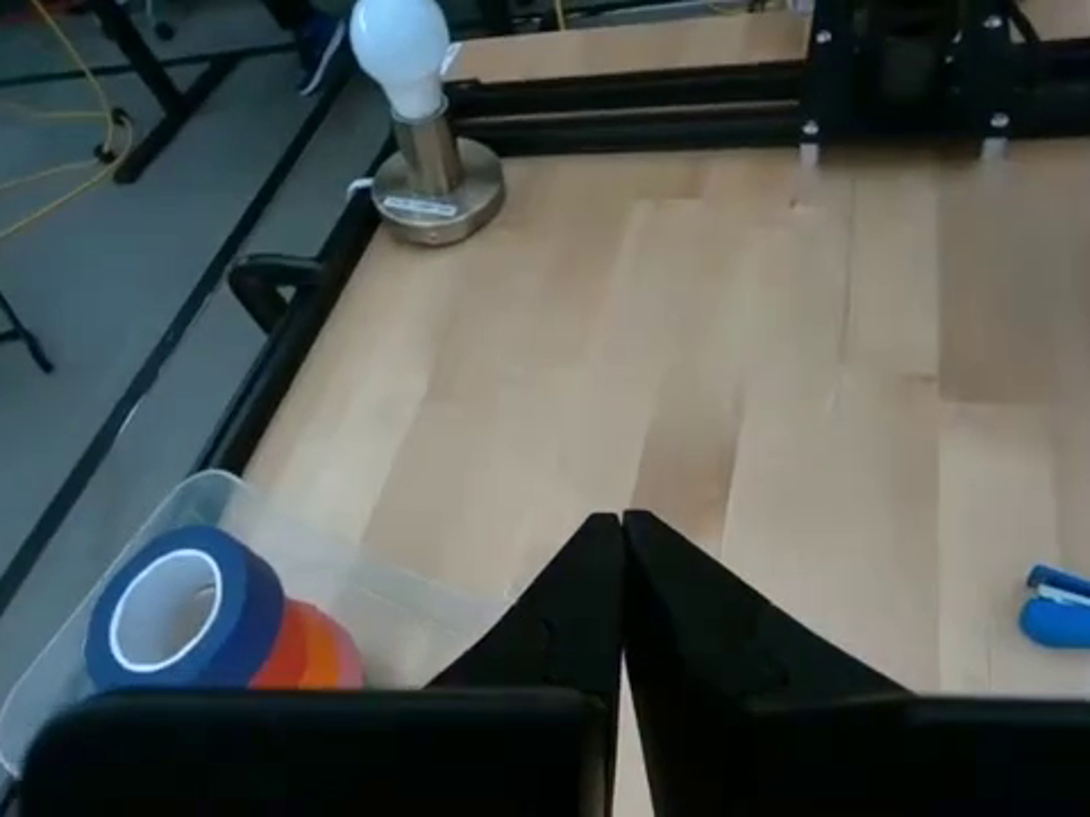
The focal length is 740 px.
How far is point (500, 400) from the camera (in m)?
0.433
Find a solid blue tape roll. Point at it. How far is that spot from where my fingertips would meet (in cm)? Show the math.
Where the fingertips would meet: pixel (615, 545), depth ≈ 11.0 cm
Solid blue tape roll: pixel (185, 625), depth ≈ 24.7 cm
Ahead = object depth - fingertip depth = 24.7 - 11.0 = 13.7 cm
Right of the fingertips ≈ -13.2 cm
Down from the fingertips ≈ 5.2 cm
Distance = sqrt(ahead^2 + right^2 + down^2) = sqrt(13.7^2 + (-13.2)^2 + 5.2^2) = 19.7 cm
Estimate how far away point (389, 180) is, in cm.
53.7
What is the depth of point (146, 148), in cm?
252.0
